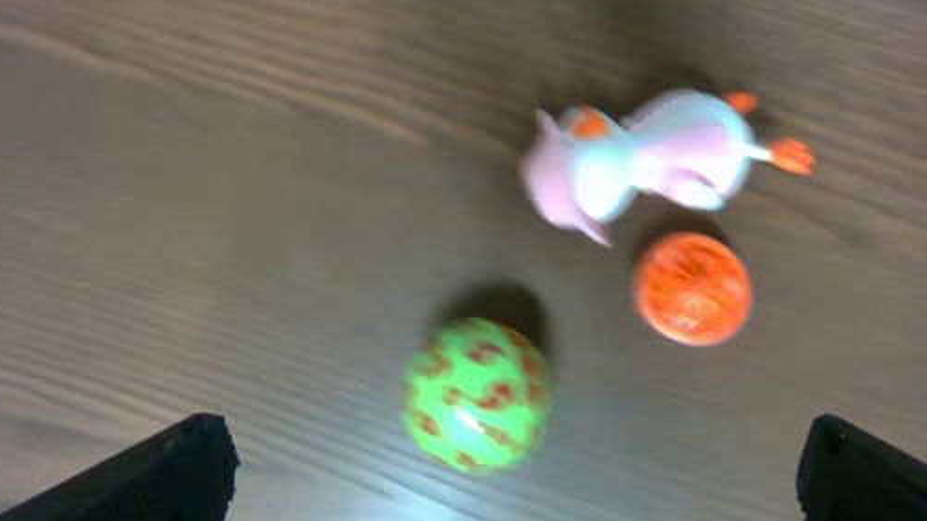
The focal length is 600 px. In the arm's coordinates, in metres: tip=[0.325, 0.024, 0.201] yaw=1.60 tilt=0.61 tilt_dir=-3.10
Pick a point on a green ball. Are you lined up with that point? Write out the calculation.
Green ball: pixel (478, 376)
Where the gripper would land if lowered straight down: (505, 374)
Error right in the image: about -0.011 m
Error up in the image: about -0.001 m
Image right, in the arm's axes = (cos(yaw), sin(yaw)) = (cos(1.60), sin(1.60)) = (-0.029, 1.000)
Image up, in the arm's axes = (-sin(yaw), cos(yaw)) = (-1.000, -0.029)
Move = error right * image right + error up * image up = -0.011 * (-0.029, 1.000) + (-0.001) * (-1.000, -0.029) = (0.001, -0.011) m
New position = tip + move = (0.325, 0.024) + (0.001, -0.011) = (0.326, 0.013) m
Distance to move = sqrt(0.001^2 + (-0.011)^2) = 0.011 m
Lined up (within 0.02 m)? 0.011 < 0.02, so yes
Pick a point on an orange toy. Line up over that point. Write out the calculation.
Orange toy: pixel (694, 294)
Where the gripper would land if lowered straight down: (505, 374)
Error right in the image: about 0.088 m
Error up in the image: about 0.035 m
Image right, in the arm's axes = (cos(yaw), sin(yaw)) = (cos(1.60), sin(1.60)) = (-0.029, 1.000)
Image up, in the arm's axes = (-sin(yaw), cos(yaw)) = (-1.000, -0.029)
Move = error right * image right + error up * image up = 0.088 * (-0.029, 1.000) + 0.035 * (-1.000, -0.029) = (-0.038, 0.087) m
New position = tip + move = (0.325, 0.024) + (-0.038, 0.087) = (0.287, 0.111) m
Distance to move = sqrt((-0.038)^2 + 0.087^2) = 0.095 m
Already lined up (within 0.02 m)? 0.095 >= 0.02, so no
